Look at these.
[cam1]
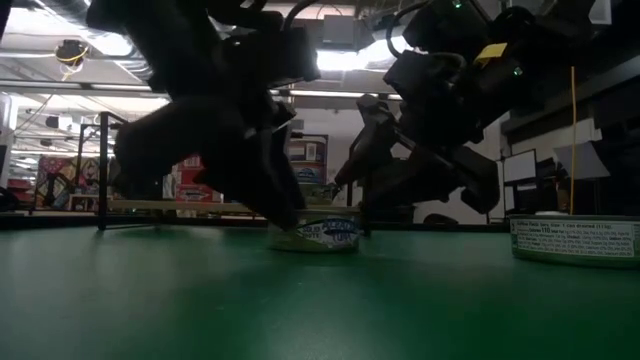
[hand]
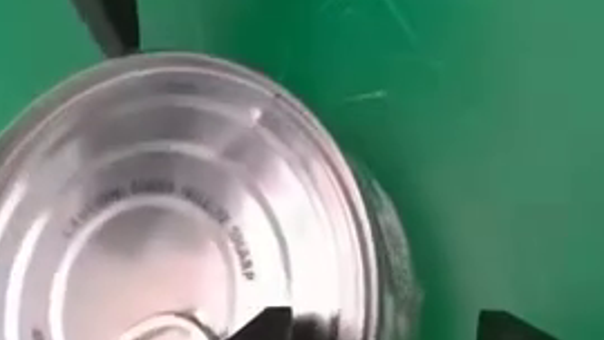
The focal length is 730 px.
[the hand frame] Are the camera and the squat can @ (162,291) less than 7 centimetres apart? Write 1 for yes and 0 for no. 0
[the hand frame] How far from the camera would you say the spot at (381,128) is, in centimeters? 14.2 centimetres.
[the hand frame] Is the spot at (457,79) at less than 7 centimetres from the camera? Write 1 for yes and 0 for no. 0
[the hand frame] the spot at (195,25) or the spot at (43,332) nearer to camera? The spot at (43,332).
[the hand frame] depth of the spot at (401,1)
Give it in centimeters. 14.7 centimetres.
